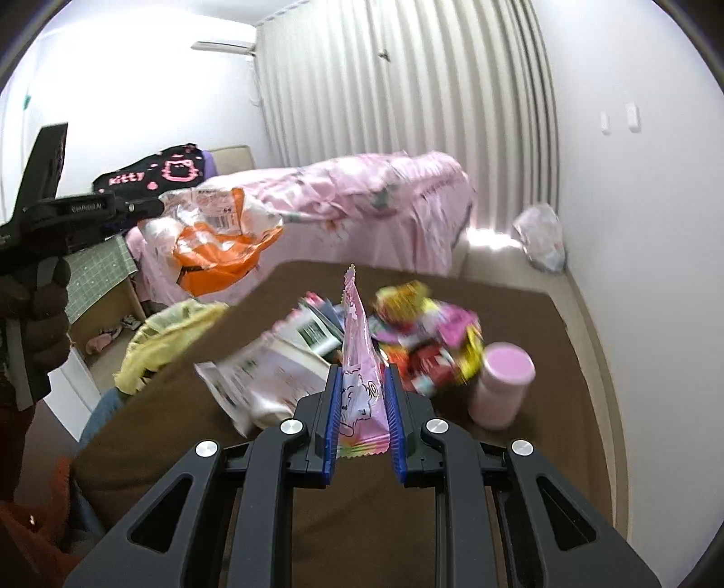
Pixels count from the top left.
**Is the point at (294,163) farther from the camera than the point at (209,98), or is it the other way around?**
I'd go with the point at (294,163).

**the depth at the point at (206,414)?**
Roughly 0.25 m.

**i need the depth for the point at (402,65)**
The point at (402,65) sits about 1.67 m away.

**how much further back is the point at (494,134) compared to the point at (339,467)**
1.50 m, approximately.

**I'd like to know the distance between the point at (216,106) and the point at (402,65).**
roughly 1.75 m

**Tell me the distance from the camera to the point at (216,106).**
It's 1.90 m away.

